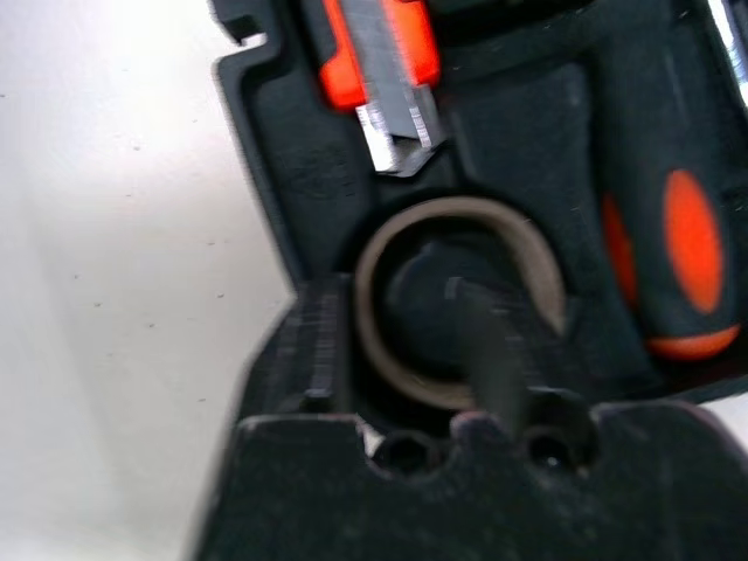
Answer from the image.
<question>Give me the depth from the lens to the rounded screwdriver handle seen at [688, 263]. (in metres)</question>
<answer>0.104 metres</answer>
